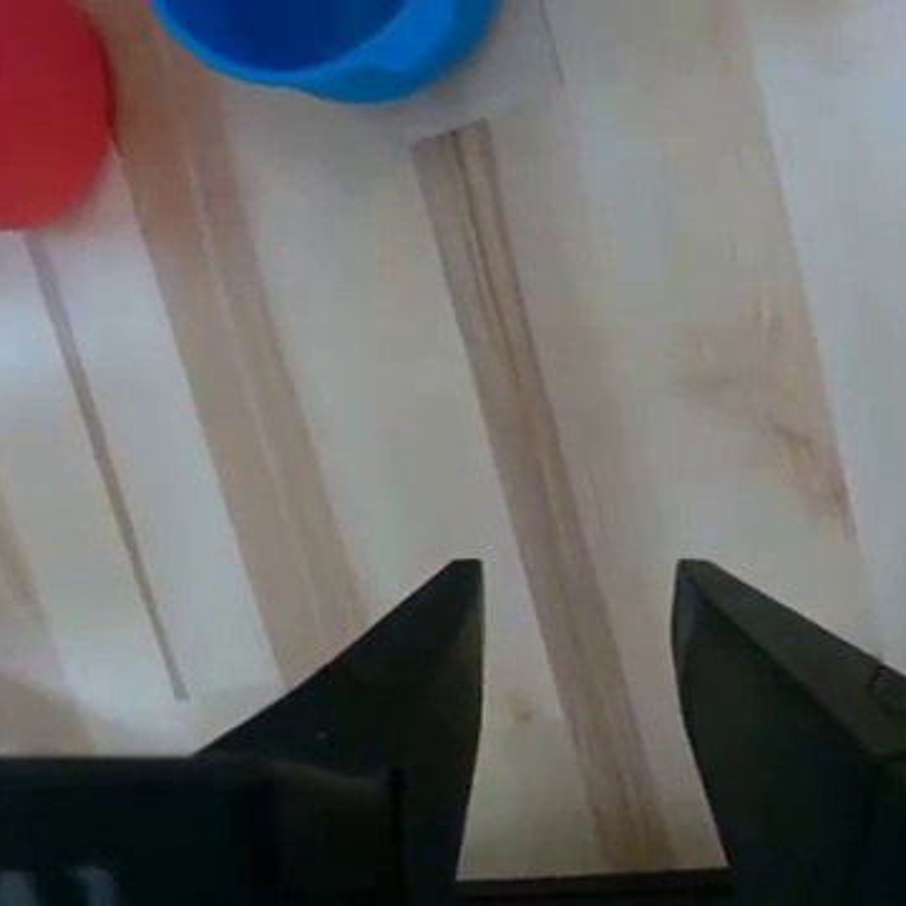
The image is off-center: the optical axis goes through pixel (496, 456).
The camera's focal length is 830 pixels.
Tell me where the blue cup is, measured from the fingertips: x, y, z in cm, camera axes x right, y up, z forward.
[-6.3, 11.4, 8.2]
